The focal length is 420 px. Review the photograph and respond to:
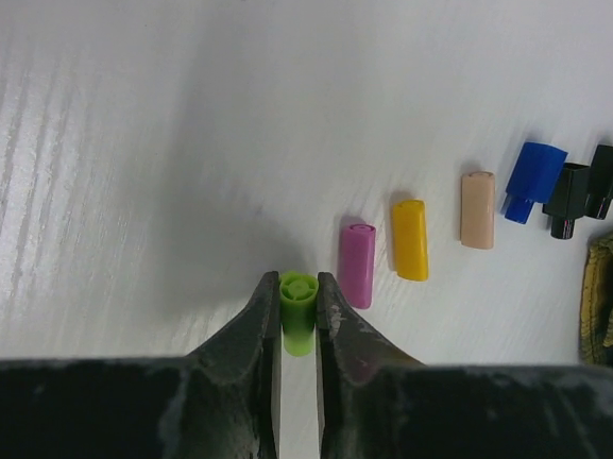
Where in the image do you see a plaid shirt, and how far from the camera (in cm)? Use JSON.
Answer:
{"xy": [608, 292], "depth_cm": 21.5}

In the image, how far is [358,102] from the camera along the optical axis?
0.140m

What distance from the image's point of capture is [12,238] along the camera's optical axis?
11.6cm

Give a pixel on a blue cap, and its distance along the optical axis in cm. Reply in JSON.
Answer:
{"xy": [532, 181], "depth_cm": 16.8}

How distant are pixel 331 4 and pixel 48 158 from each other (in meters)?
0.094

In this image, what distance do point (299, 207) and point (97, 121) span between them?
0.067m

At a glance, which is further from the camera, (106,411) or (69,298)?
(69,298)

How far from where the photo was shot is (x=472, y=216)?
0.168 m

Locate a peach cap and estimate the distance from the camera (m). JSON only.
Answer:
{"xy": [477, 209], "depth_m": 0.166}

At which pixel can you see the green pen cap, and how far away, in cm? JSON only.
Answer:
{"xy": [300, 308], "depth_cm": 13.0}

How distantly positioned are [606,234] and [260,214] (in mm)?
181

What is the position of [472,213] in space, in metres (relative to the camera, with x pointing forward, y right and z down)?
(0.167, 0.067, -0.007)

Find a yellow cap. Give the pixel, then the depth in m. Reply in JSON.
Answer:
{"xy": [409, 239], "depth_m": 0.157}

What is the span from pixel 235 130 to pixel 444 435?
0.113 metres

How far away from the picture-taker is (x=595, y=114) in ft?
0.593

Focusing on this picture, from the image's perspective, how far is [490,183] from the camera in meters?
0.161

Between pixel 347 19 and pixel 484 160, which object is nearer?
pixel 347 19

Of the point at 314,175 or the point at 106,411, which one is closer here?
the point at 106,411

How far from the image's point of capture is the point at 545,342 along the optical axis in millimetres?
219

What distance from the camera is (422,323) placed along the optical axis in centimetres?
18.2

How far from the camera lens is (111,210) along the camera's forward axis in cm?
12.3

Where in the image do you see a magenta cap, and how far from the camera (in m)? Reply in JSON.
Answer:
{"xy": [357, 262], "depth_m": 0.152}

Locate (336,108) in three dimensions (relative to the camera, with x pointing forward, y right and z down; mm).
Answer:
(138, 10, -40)
